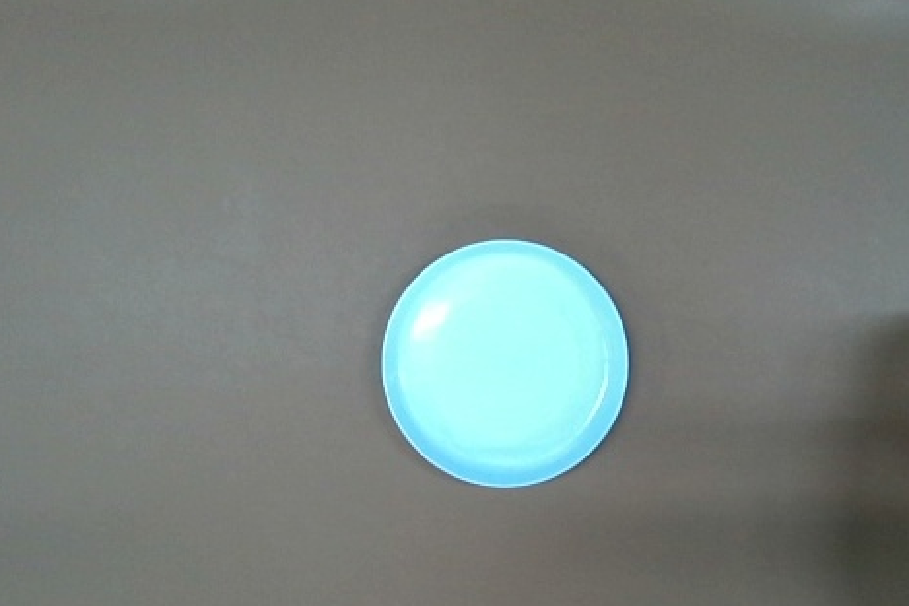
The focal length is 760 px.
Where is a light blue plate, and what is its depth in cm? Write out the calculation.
Location: (504, 348)
Edge pixels: (505, 239), (505, 486)
Span in pixels = 486 - 239 = 247 px
Real span ≈ 18.6 cm
Depth = focal length · real span / span in pixels = 760 · 18.6 / 247 = 57.2 cm
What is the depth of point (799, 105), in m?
0.57
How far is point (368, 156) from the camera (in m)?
0.57
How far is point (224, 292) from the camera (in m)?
0.58
